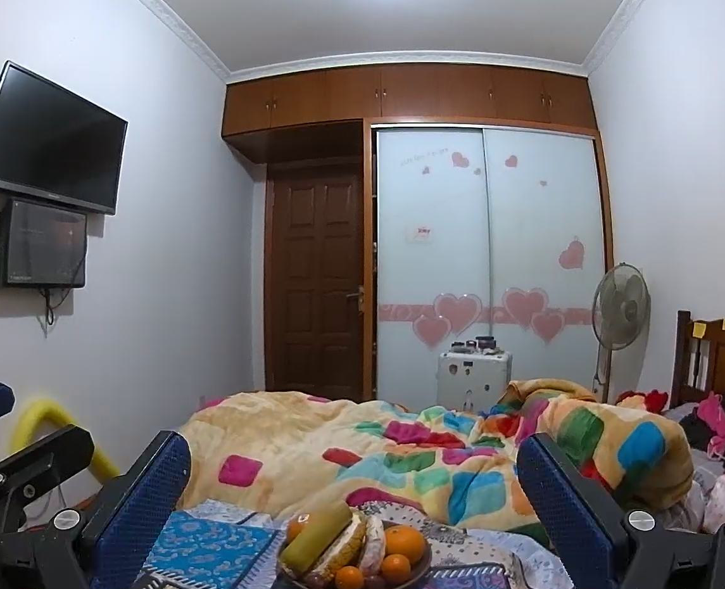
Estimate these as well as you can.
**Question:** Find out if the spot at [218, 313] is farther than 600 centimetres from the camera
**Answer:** Nope

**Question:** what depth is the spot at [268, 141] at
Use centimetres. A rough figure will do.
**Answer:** 261 centimetres

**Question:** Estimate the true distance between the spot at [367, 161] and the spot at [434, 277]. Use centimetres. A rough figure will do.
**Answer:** 82 centimetres

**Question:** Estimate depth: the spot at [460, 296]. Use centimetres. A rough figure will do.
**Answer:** 224 centimetres

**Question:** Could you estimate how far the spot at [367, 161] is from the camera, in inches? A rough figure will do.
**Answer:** 91 inches

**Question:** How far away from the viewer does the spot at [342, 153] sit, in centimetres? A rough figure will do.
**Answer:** 288 centimetres

